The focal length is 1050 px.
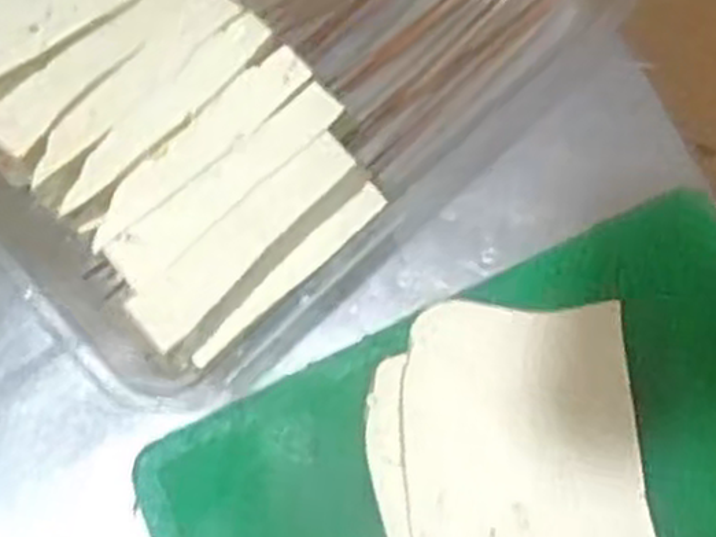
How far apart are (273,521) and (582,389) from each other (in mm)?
159

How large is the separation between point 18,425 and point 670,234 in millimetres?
348

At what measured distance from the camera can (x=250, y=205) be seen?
1.642 feet

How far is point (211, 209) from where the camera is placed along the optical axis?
49.7cm

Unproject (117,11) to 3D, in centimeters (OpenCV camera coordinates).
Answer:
(-11.9, -12.8, 52.0)

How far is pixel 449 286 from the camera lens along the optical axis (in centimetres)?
55.8

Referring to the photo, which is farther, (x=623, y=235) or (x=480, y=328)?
(x=623, y=235)

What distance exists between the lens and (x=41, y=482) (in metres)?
0.549

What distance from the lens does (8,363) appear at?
0.555 meters

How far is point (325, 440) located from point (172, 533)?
0.082m

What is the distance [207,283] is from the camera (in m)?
0.489

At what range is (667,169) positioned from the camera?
589mm

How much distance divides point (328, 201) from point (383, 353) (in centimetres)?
8.0

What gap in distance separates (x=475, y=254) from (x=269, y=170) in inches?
5.04

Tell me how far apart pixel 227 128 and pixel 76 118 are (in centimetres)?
7.0

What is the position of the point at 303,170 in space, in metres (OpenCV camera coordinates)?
(-0.026, -0.047, 0.504)

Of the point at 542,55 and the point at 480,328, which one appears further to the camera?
the point at 542,55

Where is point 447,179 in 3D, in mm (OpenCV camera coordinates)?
(50, -49, 573)

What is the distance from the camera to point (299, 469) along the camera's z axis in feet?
1.697

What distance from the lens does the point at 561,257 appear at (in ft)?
1.767
